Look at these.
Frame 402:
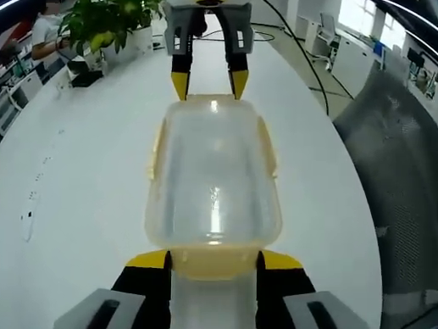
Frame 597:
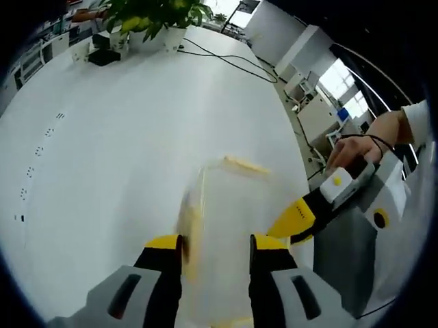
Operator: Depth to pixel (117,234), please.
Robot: 134 mm
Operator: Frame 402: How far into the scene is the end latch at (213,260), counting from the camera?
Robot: 107 mm
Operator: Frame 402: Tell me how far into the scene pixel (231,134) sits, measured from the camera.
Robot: 210 mm
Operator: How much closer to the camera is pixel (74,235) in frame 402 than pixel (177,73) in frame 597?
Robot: 152 mm
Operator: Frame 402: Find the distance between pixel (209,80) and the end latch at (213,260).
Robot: 378 mm
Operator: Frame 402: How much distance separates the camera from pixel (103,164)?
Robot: 245 mm
